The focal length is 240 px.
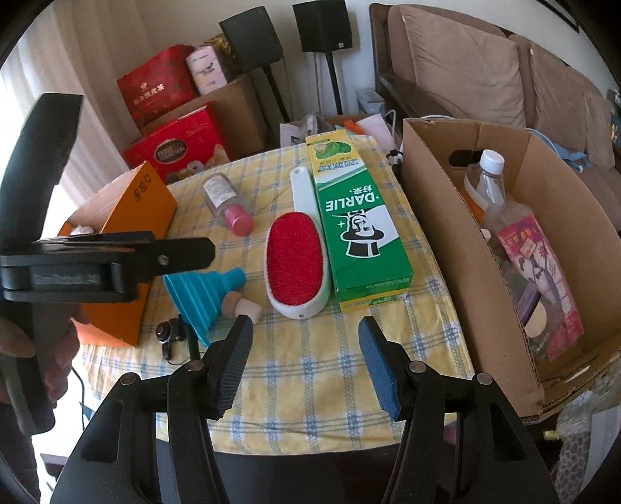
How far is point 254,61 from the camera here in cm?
57.6

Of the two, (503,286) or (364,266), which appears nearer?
(503,286)

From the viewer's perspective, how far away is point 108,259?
6.2 cm

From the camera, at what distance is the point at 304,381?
0.534 ft

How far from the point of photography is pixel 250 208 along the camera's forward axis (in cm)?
29.4

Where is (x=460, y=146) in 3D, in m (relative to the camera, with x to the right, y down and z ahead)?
(0.230, -0.163, 0.270)

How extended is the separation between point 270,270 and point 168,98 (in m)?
0.709

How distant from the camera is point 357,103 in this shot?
3.063ft

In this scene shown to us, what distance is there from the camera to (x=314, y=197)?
9.97 inches

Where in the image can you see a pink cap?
[239, 221]

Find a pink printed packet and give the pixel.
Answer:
(540, 279)

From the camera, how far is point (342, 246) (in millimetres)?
179

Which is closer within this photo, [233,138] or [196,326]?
[196,326]

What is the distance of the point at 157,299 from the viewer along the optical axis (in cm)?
24.1

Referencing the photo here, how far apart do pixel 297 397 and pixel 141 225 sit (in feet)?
0.876

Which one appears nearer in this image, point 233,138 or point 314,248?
point 314,248

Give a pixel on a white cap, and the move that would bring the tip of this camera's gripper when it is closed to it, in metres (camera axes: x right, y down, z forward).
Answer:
[492, 160], offset (0.204, -0.142, 0.055)

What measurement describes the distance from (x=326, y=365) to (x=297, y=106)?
106.7 cm

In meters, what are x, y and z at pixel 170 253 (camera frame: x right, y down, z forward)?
(-0.066, -0.002, 0.105)

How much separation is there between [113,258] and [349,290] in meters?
0.140

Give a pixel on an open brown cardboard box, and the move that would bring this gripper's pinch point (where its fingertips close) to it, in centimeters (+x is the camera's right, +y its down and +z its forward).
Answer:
(435,217), offset (13.3, -7.7, 8.8)
